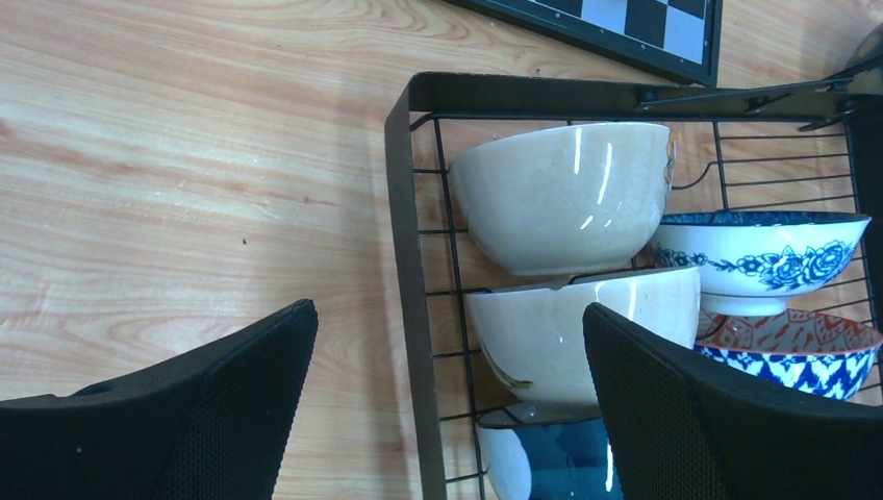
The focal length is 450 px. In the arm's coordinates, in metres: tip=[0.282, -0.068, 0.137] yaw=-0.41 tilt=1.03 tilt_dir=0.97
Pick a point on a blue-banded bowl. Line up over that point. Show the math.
Blue-banded bowl: at (767, 255)
Going straight down, the gripper lands at: (382, 310)
Gap right in the picture ≈ 0.175 m
Gap up in the picture ≈ 0.030 m
Picture right, in the arm's axes = (cos(yaw), sin(yaw)) = (cos(-0.41), sin(-0.41)) = (0.917, -0.399)
Picture up, in the arm's axes = (-sin(yaw), cos(yaw)) = (0.399, 0.917)
Move = gap right × picture right + gap up × picture up = 0.175 × (0.917, -0.399) + 0.030 × (0.399, 0.917) = (0.172, -0.042) m
New position = tip + move = (0.282, -0.068) + (0.172, -0.042) = (0.454, -0.110) m
Length of the move = √(0.172² + (-0.042)²) = 0.177 m
Lined up already (within 0.02 m)? 0.177 ≥ 0.02, so no
